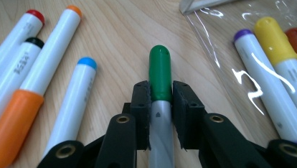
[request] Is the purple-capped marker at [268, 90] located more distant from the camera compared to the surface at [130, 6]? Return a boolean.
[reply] false
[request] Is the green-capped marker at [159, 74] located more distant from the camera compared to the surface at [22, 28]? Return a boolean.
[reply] false
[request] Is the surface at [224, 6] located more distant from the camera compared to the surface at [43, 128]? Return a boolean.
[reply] true
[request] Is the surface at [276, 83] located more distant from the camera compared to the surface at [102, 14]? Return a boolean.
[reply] false
